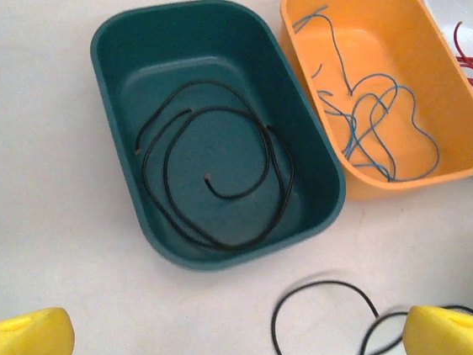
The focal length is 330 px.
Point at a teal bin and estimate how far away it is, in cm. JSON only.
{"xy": [150, 50], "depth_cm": 33.0}
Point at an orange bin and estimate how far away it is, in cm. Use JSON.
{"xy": [391, 37], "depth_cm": 39.1}
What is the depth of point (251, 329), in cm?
27.7
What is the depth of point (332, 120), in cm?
36.0
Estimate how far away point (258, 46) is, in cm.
32.5
